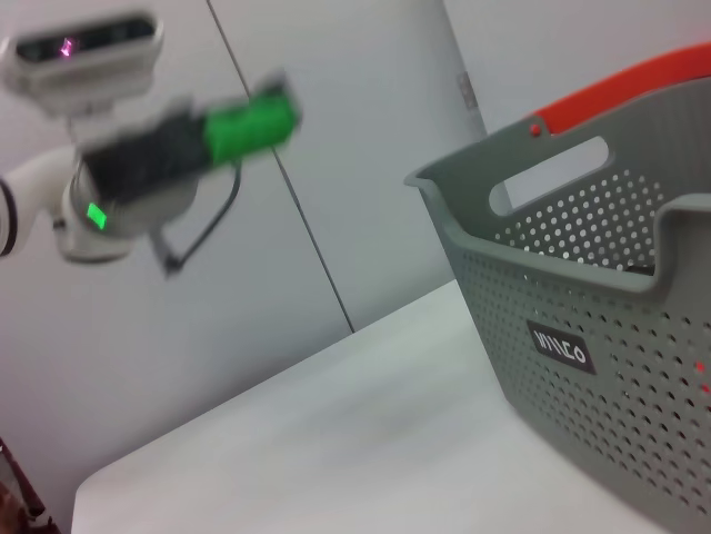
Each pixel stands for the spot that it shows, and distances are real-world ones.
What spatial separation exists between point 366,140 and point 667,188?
1.266 feet

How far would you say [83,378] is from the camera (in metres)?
0.789

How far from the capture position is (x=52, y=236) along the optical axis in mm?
754

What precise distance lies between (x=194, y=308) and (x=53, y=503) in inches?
10.95

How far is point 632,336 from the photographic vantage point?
0.293 metres

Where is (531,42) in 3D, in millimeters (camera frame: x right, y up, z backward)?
(179, 240, -719)

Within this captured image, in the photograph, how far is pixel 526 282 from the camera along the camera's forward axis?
1.197ft

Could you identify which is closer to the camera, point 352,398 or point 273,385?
point 352,398

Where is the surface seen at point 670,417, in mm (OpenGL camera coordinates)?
(135, -65, -298)

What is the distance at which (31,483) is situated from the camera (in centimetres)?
78.8

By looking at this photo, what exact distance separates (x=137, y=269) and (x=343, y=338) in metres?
0.259

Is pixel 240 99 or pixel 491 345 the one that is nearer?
pixel 491 345

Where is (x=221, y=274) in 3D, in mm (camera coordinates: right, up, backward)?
(-172, -6, -820)

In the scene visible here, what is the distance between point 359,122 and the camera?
84.3cm

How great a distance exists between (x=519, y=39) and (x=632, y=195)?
0.254 metres

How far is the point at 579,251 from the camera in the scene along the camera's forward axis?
57.1cm

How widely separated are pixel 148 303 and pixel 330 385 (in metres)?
0.247

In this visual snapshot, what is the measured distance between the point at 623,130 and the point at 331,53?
1.287ft

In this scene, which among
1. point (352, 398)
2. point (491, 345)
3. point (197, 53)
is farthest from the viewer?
point (197, 53)

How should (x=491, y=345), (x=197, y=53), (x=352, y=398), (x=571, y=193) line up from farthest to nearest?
1. (x=197, y=53)
2. (x=352, y=398)
3. (x=571, y=193)
4. (x=491, y=345)

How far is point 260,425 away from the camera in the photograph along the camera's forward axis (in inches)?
27.58

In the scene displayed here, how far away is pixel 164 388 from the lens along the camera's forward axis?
0.818 meters

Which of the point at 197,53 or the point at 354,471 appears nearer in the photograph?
the point at 354,471
